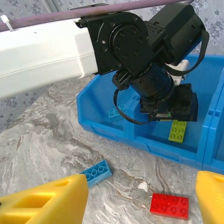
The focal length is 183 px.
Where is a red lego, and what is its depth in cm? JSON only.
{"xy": [170, 205], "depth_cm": 30.9}
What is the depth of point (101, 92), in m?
0.48
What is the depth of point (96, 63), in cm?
19.1
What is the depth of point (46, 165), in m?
0.46
